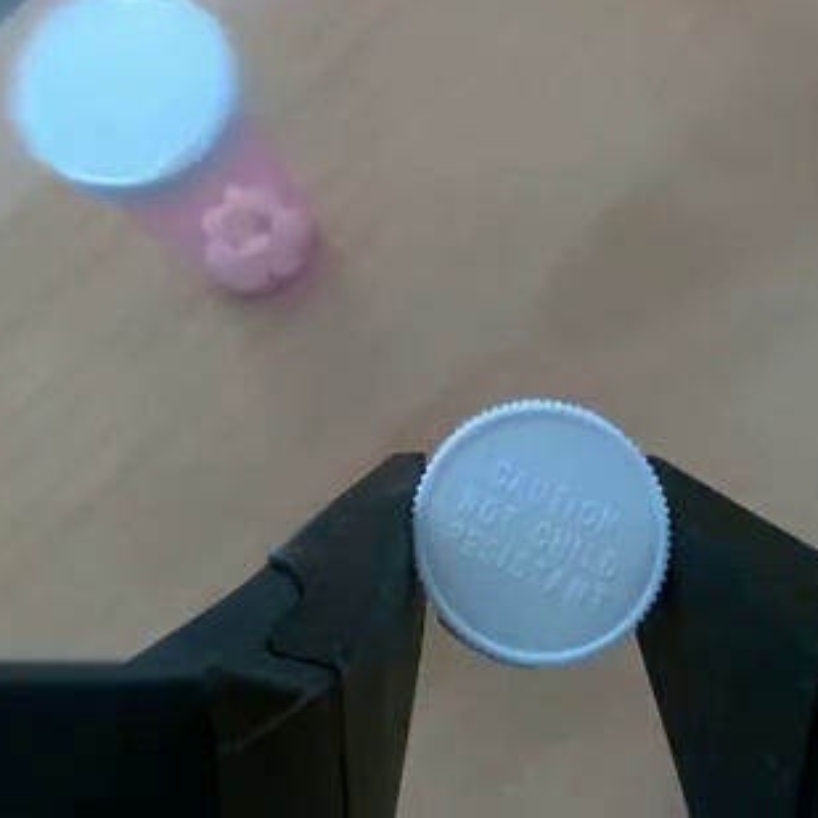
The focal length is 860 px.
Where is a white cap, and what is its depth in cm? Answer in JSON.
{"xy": [541, 536], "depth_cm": 9.2}
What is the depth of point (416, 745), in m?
0.14
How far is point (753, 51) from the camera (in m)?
0.16
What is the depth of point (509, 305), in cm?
15.5
